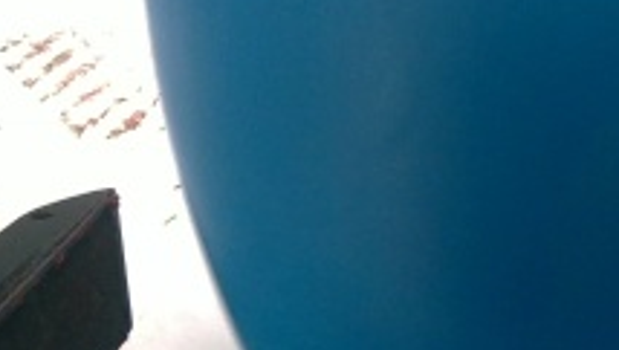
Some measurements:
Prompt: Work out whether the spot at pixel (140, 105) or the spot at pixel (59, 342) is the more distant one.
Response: The spot at pixel (140, 105).

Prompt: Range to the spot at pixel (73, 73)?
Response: 244 millimeters.

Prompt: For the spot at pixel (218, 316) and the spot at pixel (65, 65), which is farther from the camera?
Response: The spot at pixel (65, 65).

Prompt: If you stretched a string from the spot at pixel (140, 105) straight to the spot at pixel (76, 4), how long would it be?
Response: 67 millimeters.

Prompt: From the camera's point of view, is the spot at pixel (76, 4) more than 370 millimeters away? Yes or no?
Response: No.

